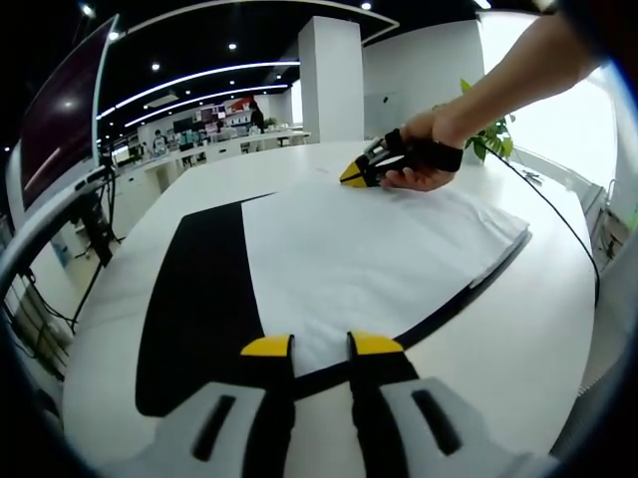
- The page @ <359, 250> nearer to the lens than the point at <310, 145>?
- Yes
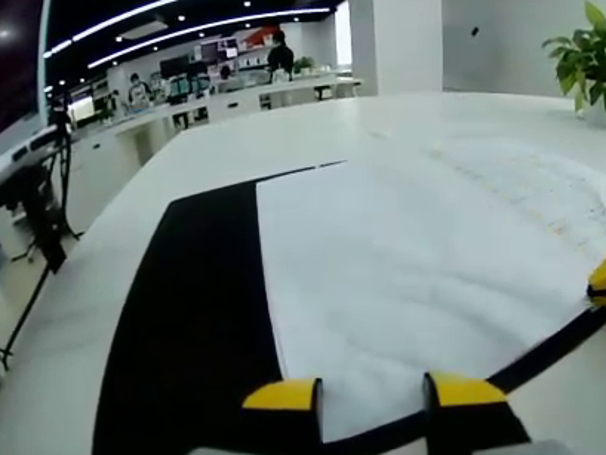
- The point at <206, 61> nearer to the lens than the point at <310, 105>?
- No
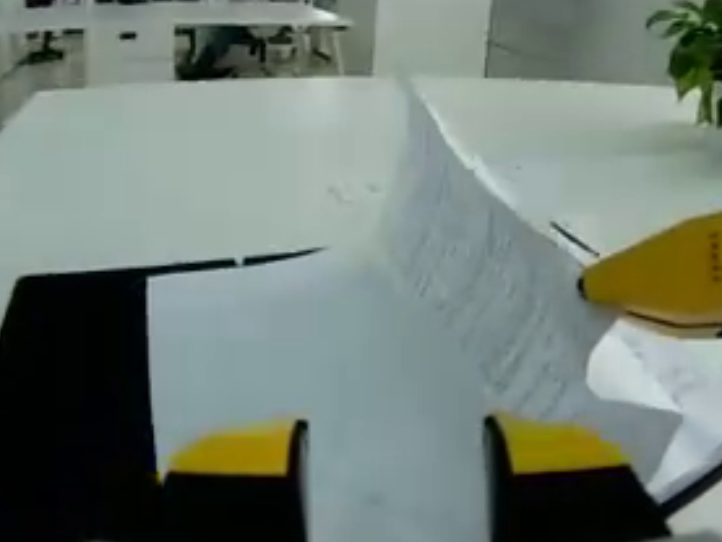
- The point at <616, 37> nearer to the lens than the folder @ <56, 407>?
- No
